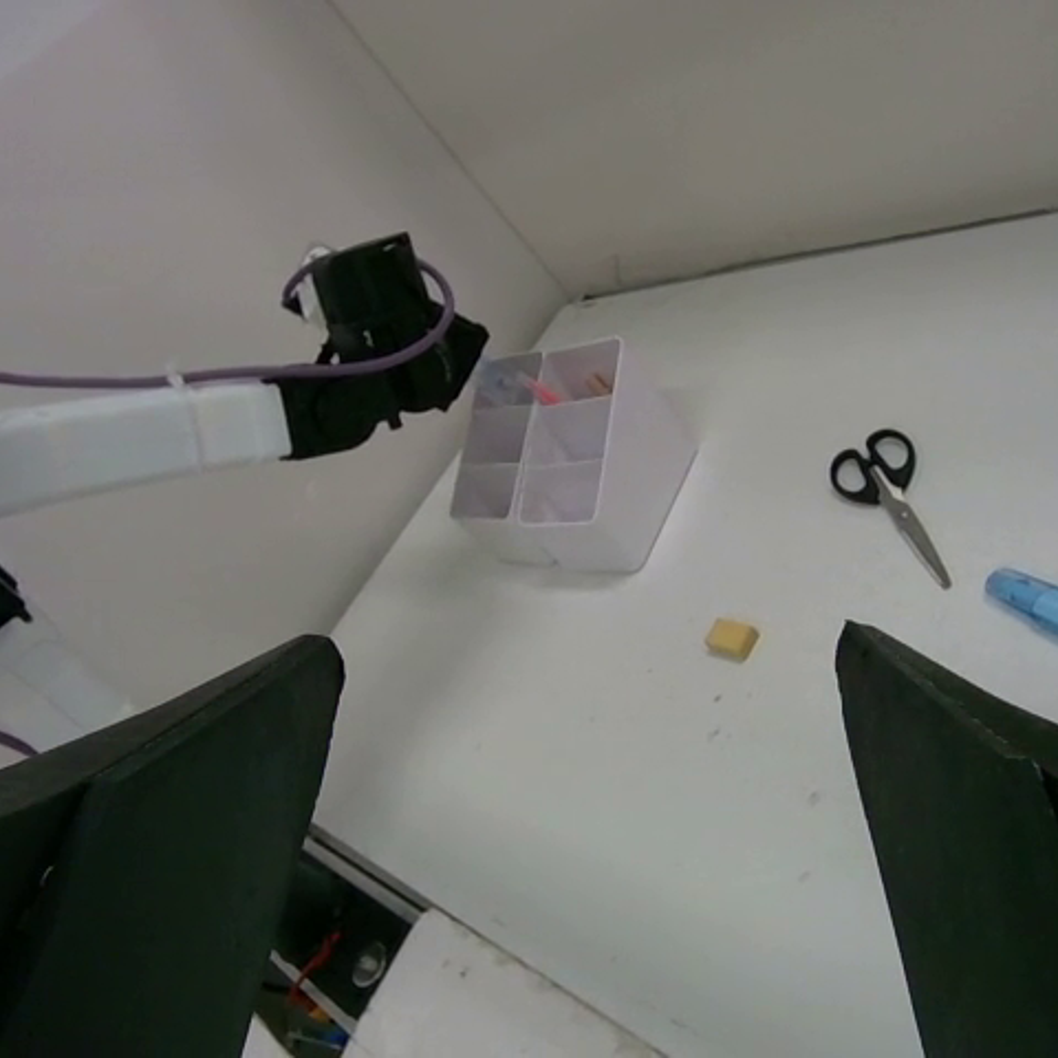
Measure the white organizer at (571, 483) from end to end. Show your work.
Actual span ≈ 19.8 cm
Edges: (549, 562), (608, 341)
Span in the image = sqrt((608 - 549)^2 + (562 - 341)^2) = 229 px
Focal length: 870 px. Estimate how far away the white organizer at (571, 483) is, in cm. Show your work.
Distance from the camera = focal length * actual span / span in the image = 870 * 19.8 / 229 = 75.2 cm
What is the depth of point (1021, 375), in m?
0.63
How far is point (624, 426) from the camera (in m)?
0.71
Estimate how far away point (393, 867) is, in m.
0.67
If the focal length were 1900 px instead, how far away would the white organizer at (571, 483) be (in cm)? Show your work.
Distance from the camera = focal length * actual span / span in the image = 1900 * 19.8 / 229 = 164.3 cm
